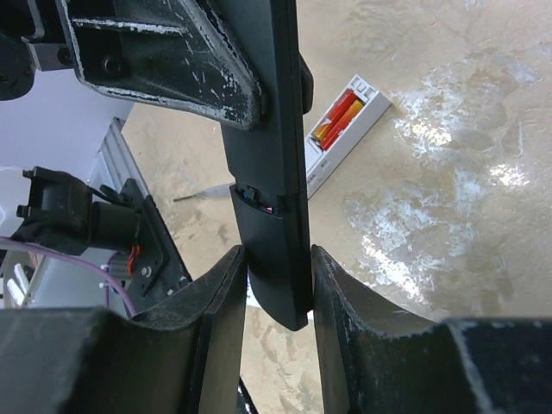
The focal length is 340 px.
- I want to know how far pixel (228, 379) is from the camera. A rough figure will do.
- Approximately 9 centimeters.
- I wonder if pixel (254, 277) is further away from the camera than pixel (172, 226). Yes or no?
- No.
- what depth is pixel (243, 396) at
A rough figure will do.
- Estimated at 30 centimeters.
